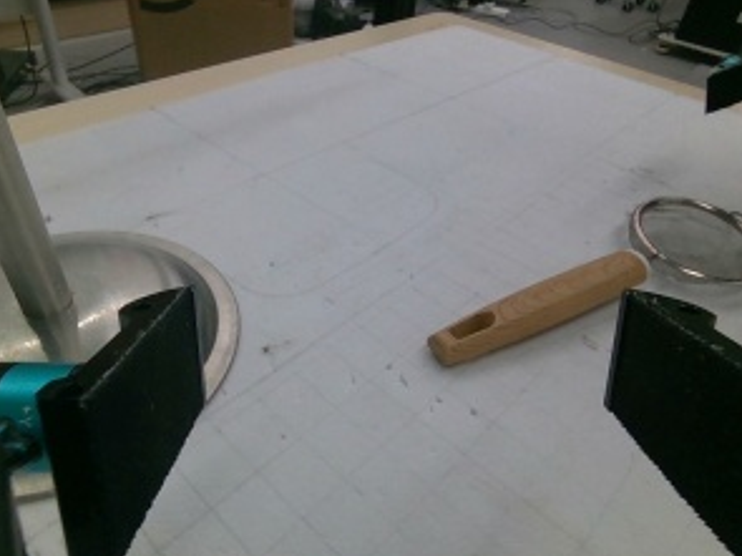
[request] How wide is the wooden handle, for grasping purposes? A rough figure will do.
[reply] 2 cm
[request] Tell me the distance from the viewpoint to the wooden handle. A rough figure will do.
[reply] 25 cm
